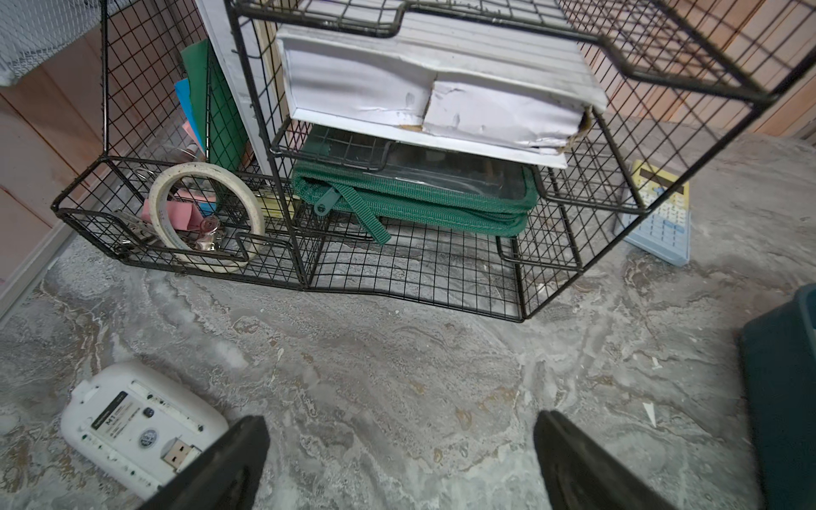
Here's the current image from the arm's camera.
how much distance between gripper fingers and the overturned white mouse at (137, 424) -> Around 20.0 centimetres, I'd say.
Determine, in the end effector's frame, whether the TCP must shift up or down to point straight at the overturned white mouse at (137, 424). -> You'd move down.
